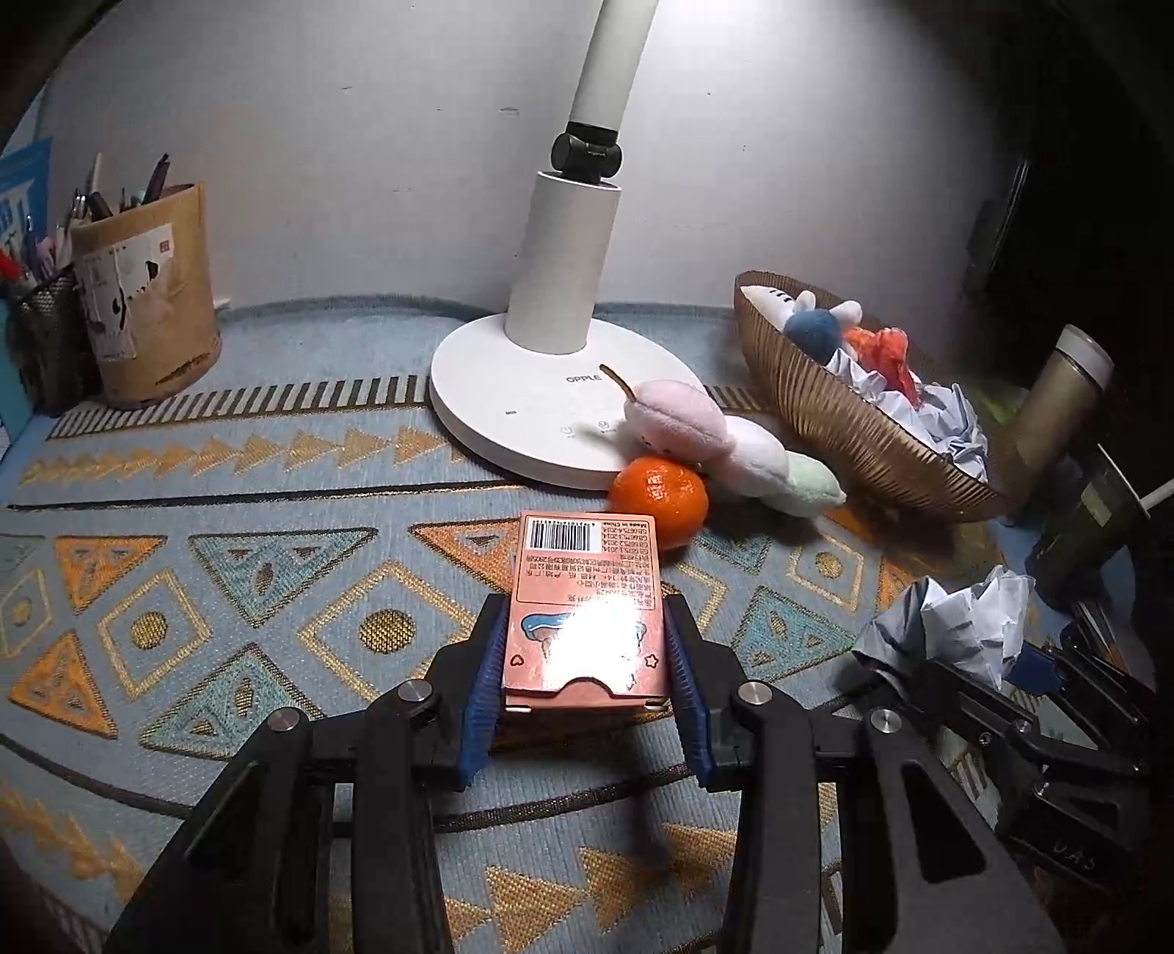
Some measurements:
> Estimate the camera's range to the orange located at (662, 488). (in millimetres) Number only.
167
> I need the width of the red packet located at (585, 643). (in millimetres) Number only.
39
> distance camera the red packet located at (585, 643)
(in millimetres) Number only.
105
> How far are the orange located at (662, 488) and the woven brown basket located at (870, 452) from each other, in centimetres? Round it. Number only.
12
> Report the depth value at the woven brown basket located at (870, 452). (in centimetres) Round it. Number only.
19
